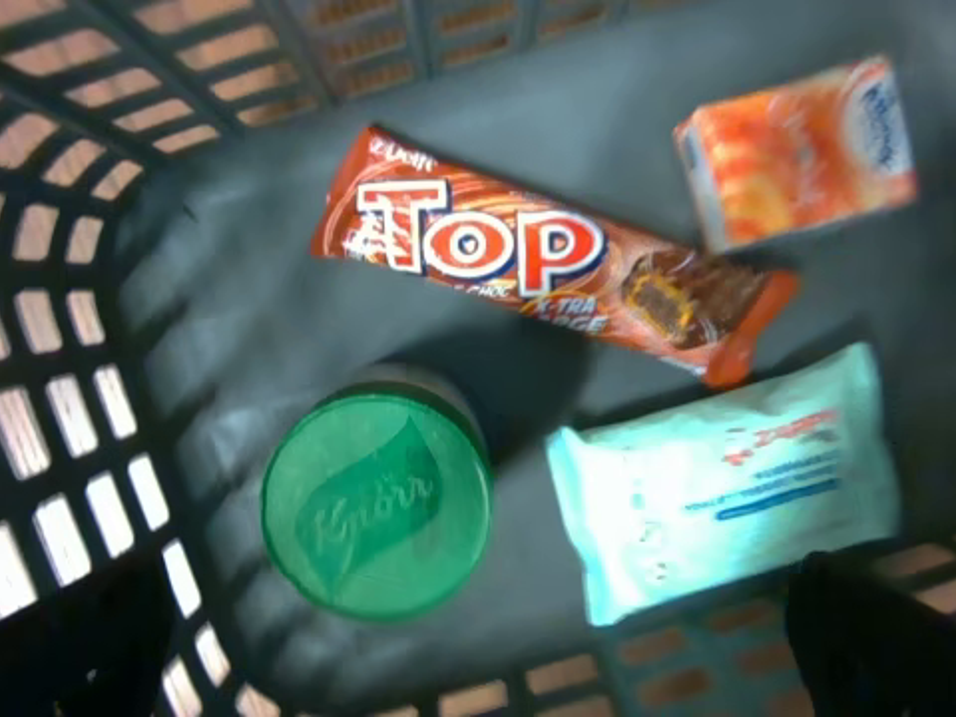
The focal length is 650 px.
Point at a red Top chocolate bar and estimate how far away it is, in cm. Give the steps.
Location: (423, 218)
Opposite edges: (331, 186), (762, 328)
Span in pixels = √((762 - 331)² + (328 - 186)²) = 454 px
Actual span ≈ 17.4 cm
Depth = focal length · actual span / span in pixels = 650 · 17.4 / 454 = 24.9 cm
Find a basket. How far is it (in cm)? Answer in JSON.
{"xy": [96, 325], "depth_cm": 23.4}
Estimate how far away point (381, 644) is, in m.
0.267
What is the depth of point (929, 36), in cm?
24.8
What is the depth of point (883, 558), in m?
0.255
